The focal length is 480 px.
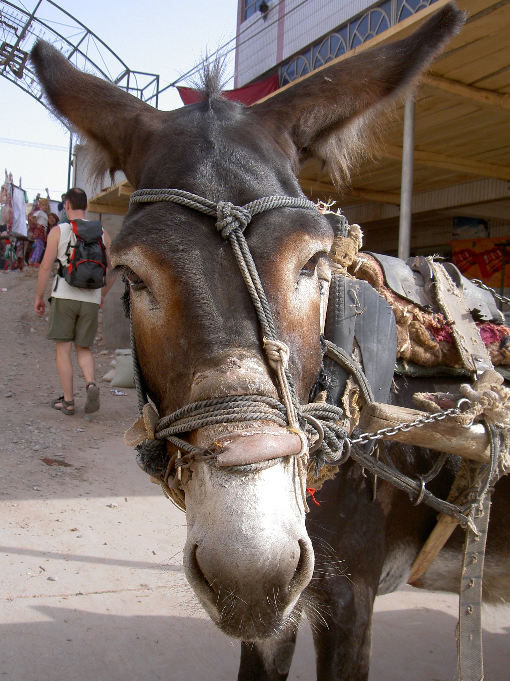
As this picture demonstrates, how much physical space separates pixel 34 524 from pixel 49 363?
3948 millimetres

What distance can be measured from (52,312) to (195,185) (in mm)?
4234

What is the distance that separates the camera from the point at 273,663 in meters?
2.04

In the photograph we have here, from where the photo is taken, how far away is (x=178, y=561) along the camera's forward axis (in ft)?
4.87

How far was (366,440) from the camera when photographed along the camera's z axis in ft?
4.91

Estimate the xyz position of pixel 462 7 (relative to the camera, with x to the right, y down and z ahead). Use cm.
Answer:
(160, -256, 372)

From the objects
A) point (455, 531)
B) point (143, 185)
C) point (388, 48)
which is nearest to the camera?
point (143, 185)

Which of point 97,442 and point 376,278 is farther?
point 97,442

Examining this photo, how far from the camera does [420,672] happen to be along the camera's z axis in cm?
253

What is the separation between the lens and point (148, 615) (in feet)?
9.03

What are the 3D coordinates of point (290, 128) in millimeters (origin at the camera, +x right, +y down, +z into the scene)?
(122, -737, 1684)

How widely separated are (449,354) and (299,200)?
1007 mm

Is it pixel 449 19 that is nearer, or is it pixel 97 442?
pixel 449 19

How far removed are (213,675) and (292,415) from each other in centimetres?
194

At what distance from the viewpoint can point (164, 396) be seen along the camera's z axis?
1.32 m

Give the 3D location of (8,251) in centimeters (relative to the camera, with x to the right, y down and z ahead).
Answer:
(-738, -265, 1446)

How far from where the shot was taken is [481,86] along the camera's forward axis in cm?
484

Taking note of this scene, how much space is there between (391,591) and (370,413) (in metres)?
1.03

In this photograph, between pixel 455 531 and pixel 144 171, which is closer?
pixel 144 171

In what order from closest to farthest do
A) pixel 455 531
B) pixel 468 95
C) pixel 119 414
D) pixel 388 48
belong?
pixel 388 48, pixel 455 531, pixel 468 95, pixel 119 414

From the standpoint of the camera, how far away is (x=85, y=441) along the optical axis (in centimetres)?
490

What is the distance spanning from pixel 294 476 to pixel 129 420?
4.83m

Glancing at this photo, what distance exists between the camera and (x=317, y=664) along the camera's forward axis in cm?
171
